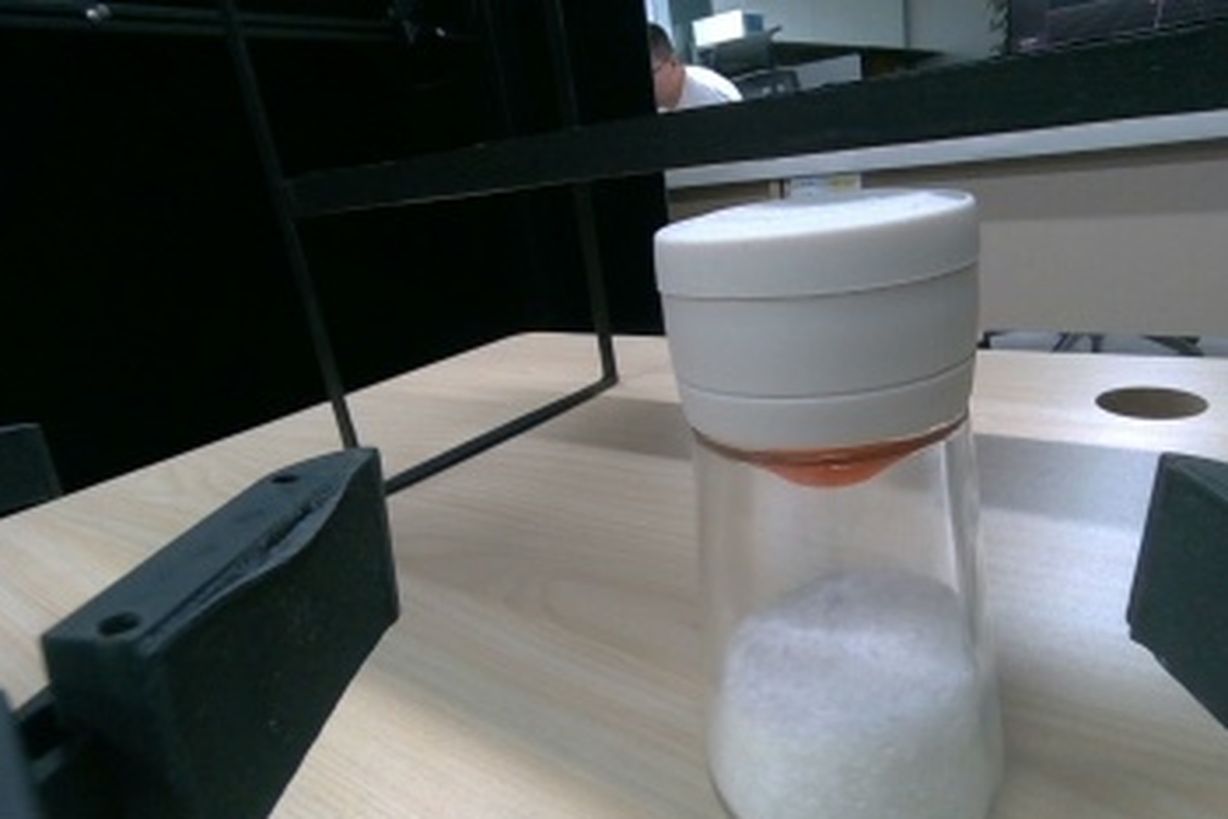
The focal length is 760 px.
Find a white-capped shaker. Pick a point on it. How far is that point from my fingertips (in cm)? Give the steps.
Where the fingertips would meet: pixel (747, 479), depth ≈ 11.2 cm
White-capped shaker: pixel (844, 526), depth ≈ 13.1 cm
Forward = object depth − fingertip depth = 13.1 − 11.2 = 1.9 cm
Right of the fingertips ≈ 1.8 cm
Down from the fingertips ≈ 1.0 cm
Distance = √(forward² + right² + down²) = √(1.9² + 1.8² + 1.0²) = 2.8 cm
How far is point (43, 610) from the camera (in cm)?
32.2
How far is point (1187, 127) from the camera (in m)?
1.282
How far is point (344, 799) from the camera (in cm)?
19.9
